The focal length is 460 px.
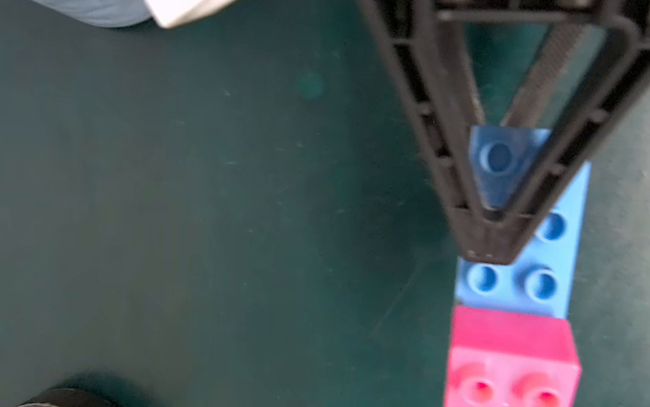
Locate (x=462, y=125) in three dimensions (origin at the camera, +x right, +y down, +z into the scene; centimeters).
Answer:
(3.2, -1.6, 10.4)

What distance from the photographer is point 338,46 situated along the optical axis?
21.1cm

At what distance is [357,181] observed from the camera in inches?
8.46

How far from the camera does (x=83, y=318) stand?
0.27m

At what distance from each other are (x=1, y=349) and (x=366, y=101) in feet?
0.86

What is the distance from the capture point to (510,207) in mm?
111

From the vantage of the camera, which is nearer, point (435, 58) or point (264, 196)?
point (435, 58)

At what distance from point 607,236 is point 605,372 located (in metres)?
0.06

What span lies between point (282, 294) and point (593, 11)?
0.607ft

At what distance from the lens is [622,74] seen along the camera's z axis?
3.36 inches

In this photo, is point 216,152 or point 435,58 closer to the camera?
point 435,58

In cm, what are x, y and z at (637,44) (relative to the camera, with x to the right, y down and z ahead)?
(5.6, -2.6, 7.9)

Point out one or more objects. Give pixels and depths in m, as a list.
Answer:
- pink brick [508,401]: 0.108 m
- light blue long brick [515,278]: 0.122 m

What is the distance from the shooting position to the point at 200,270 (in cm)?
24.6

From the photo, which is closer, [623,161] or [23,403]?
[623,161]

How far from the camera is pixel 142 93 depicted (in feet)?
0.80

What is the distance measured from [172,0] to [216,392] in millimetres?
196

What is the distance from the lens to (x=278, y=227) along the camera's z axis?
230 millimetres
